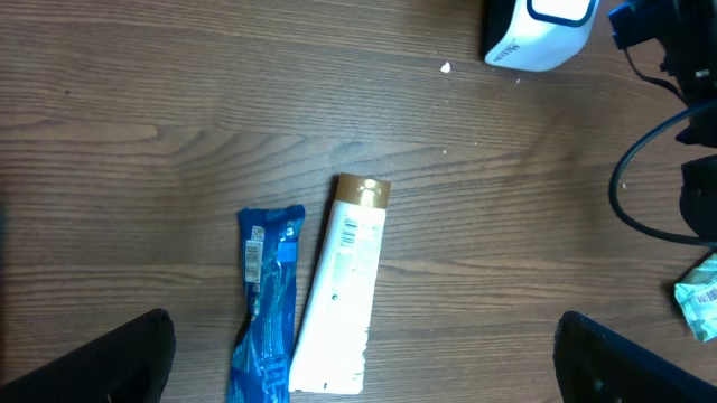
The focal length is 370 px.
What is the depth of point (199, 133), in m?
0.330
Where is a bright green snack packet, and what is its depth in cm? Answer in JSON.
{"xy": [696, 290], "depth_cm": 43.6}
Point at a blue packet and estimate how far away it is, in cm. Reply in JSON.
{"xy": [270, 227], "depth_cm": 31.8}
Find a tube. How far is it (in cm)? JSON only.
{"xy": [327, 364], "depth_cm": 34.3}
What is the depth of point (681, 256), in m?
0.467
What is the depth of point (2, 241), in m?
0.295
